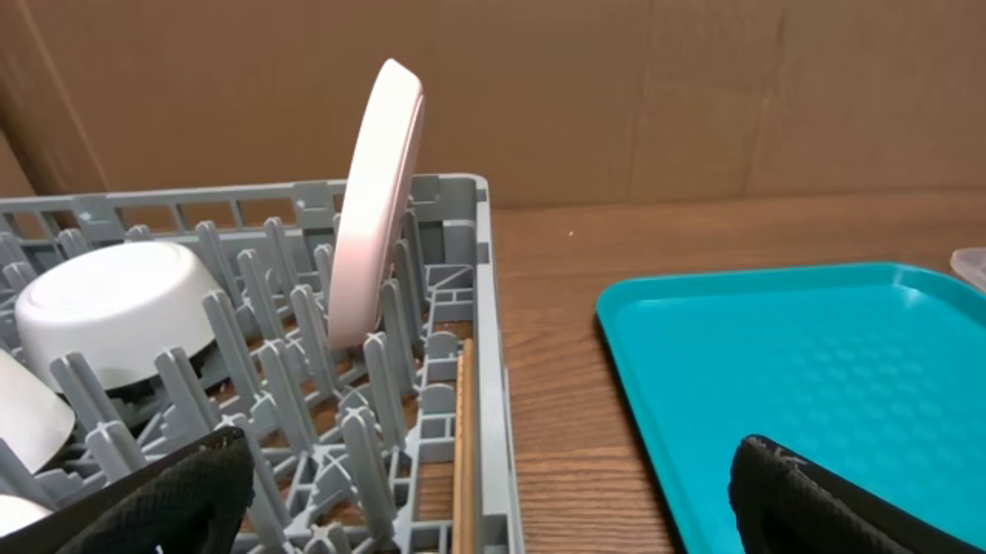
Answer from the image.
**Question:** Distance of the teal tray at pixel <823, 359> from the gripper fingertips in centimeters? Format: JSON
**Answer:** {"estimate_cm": 35}

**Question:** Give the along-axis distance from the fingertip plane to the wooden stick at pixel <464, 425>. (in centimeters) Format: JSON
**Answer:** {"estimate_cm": 15}

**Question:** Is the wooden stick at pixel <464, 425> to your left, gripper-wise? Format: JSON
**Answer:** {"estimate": true}

